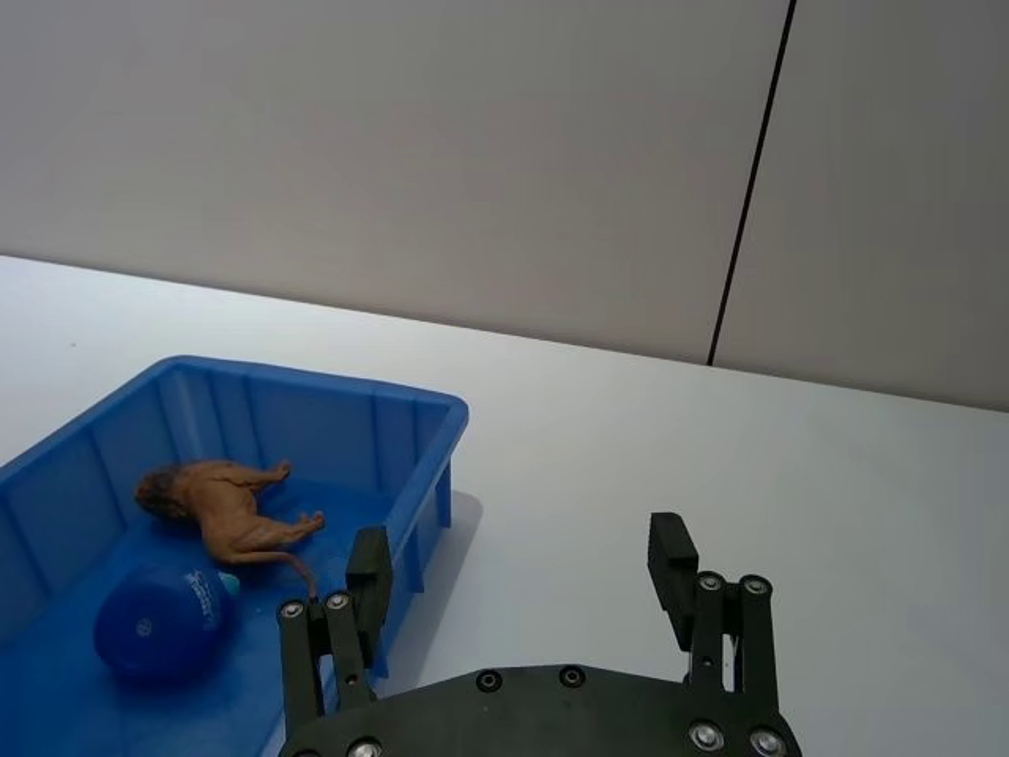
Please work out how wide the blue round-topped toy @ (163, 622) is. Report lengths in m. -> 0.047 m
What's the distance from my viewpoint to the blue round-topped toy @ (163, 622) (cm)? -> 24.3 cm
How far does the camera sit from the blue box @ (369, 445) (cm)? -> 33.9 cm
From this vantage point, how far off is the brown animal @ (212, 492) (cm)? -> 30.7 cm
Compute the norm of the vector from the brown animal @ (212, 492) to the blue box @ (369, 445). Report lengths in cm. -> 8.1 cm
